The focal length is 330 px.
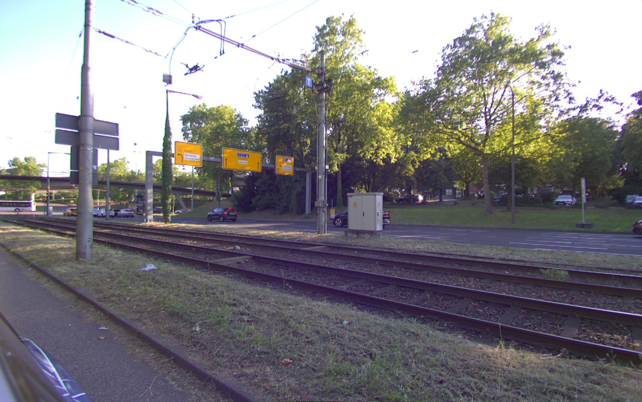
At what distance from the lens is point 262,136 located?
51.4m

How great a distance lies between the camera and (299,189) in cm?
4192

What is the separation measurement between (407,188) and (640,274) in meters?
39.1

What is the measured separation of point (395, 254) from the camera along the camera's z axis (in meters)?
10.2

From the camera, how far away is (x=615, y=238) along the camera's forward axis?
16.6 m

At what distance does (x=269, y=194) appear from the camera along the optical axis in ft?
161

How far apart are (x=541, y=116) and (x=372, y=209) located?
65.8ft

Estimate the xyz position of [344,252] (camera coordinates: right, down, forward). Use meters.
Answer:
(0.98, 1.73, 11.28)

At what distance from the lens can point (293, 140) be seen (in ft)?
144

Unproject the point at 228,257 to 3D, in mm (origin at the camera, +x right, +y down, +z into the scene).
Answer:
(-2633, 1672, 10012)

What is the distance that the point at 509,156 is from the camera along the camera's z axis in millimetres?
30229

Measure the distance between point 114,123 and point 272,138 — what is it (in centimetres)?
3795

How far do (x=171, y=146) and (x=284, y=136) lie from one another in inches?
864

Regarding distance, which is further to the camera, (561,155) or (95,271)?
(561,155)

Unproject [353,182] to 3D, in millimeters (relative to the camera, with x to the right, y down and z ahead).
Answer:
(5032, -2228, 44162)

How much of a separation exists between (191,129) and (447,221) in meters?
54.1

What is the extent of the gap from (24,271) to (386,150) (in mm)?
33909

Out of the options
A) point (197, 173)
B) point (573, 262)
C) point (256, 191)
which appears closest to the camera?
point (573, 262)

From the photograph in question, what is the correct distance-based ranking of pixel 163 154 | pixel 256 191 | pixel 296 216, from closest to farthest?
pixel 163 154 → pixel 296 216 → pixel 256 191

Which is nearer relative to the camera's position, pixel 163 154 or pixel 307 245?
pixel 307 245

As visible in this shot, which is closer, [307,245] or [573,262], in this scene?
[573,262]

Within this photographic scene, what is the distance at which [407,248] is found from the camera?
11.0 meters

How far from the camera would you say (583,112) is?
81.4 feet
